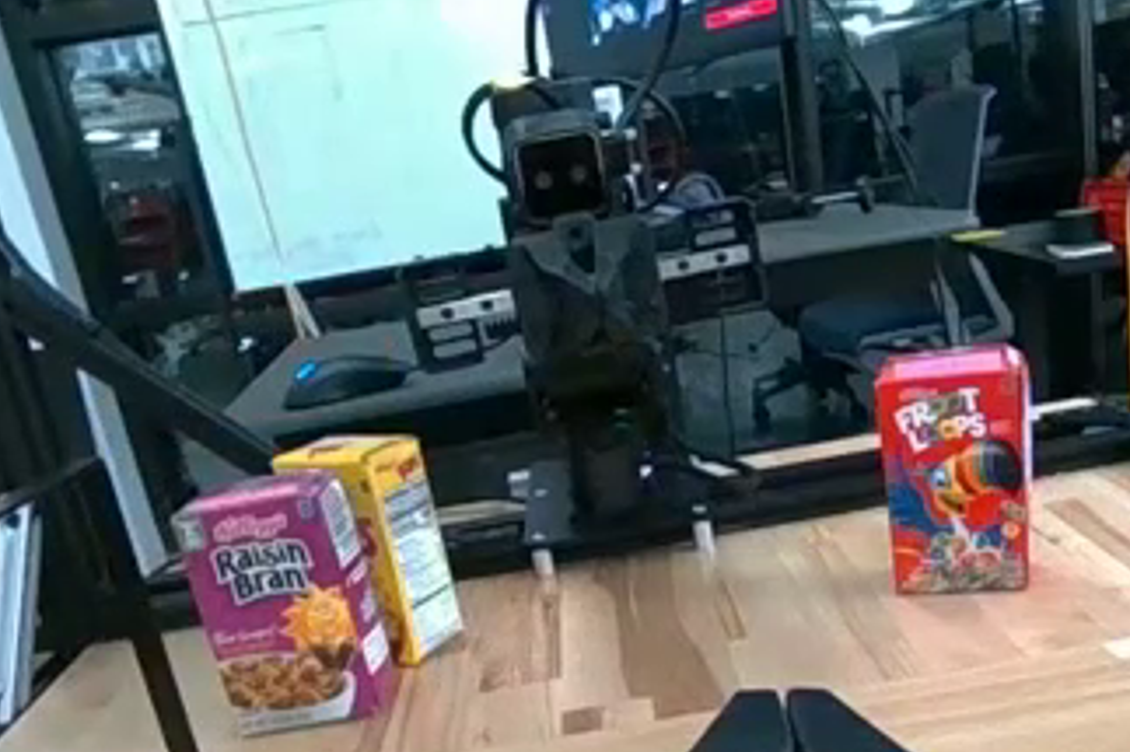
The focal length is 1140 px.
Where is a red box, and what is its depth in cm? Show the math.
Position in the image: (949, 393)
Edge pixels: (950, 352), (959, 590)
Size in the image = √((959 - 950)² + (590 - 352)²) = 238 px
True size ≈ 12.8 cm
Distance = focal length × true size / size in the image = 1140 × 12.8 / 238 = 61.3 cm
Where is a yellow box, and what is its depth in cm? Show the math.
Position in the image: (372, 466)
Edge pixels: (336, 440), (458, 631)
Size in the image = √((458 - 336)² + (631 - 440)²) = 227 px
True size ≈ 13.0 cm
Distance = focal length × true size / size in the image = 1140 × 13.0 / 227 = 65.3 cm
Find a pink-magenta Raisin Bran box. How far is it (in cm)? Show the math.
Position in the image: (271, 540)
Edge pixels: (251, 480), (321, 722)
Size in the image = √((321 - 251)² + (722 - 480)²) = 252 px
True size ≈ 12.6 cm
Distance = focal length × true size / size in the image = 1140 × 12.6 / 252 = 57.0 cm
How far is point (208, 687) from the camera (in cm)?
64.8
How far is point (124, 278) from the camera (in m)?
3.132
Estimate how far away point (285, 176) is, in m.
2.876
